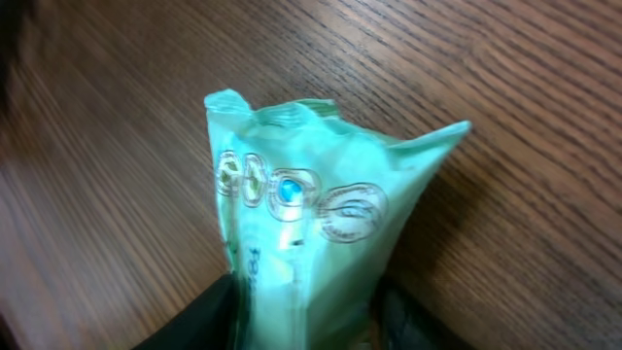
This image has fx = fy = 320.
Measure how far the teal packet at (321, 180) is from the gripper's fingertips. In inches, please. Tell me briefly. roughly 1.7 inches
